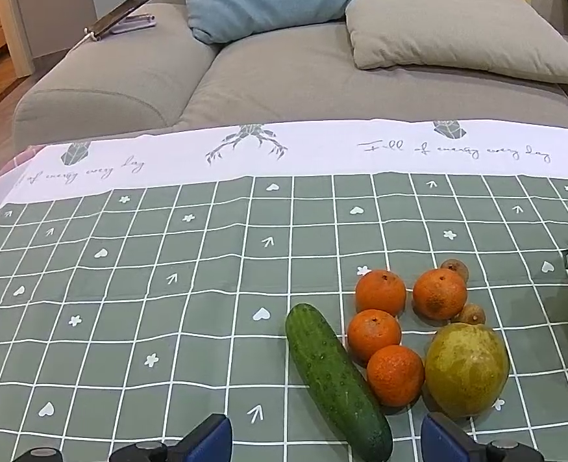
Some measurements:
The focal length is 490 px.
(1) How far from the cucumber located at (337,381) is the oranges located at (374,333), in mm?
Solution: 53 mm
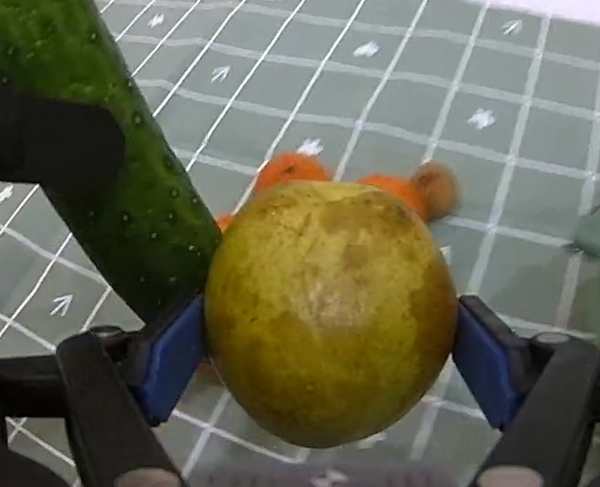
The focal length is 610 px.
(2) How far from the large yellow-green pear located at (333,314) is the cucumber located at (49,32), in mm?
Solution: 87 mm
